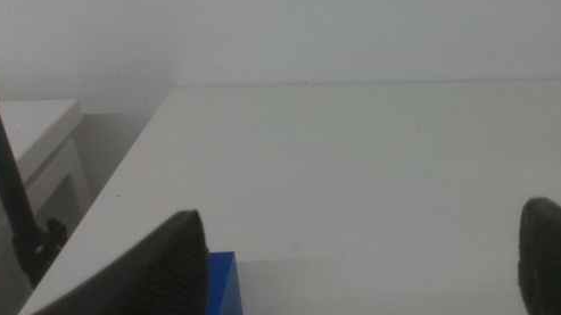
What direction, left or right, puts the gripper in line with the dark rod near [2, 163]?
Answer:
Left
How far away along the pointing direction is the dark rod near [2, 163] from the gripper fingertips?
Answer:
Roughly 0.275 metres
